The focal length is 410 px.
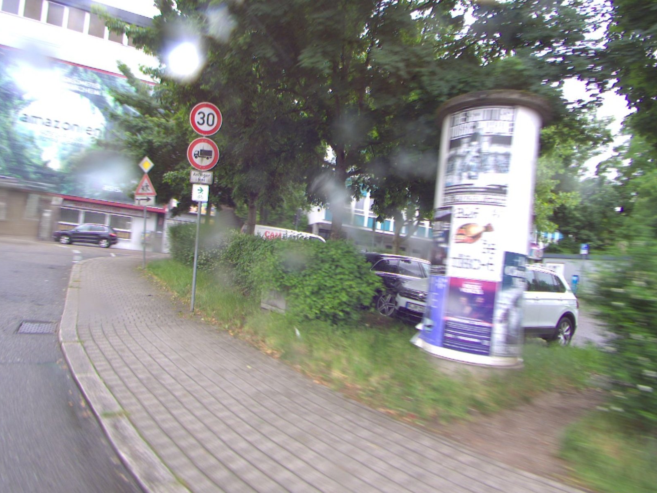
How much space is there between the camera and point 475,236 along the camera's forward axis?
16.0 feet

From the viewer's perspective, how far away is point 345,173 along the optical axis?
331 inches

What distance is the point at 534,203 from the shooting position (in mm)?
5146

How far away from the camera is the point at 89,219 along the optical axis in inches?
1246

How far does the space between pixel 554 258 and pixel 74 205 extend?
3794cm

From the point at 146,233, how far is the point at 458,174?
32.4 meters

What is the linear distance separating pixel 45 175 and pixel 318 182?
94.5 ft

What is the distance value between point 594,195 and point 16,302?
3949 centimetres

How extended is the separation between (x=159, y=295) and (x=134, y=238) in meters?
27.0

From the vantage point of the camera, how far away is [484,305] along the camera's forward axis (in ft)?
15.8

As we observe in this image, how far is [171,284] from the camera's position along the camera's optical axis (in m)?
10.5

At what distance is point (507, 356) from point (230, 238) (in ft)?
25.4

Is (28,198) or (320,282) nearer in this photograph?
(320,282)

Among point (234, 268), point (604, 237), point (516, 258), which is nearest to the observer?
point (516, 258)

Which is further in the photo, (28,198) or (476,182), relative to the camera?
(28,198)

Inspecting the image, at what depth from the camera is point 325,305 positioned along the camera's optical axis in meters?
6.21

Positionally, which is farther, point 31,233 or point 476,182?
point 31,233

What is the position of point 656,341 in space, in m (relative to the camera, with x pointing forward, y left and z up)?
(3.34, -2.62, -0.74)

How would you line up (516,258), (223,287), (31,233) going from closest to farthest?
(516,258) < (223,287) < (31,233)

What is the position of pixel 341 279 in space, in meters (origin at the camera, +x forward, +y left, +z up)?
(6.24, -0.20, -0.49)

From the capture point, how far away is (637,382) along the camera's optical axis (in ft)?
11.1

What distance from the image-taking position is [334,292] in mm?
6235

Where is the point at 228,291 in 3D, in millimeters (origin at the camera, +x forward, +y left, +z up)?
(9235, 2317, -1009)
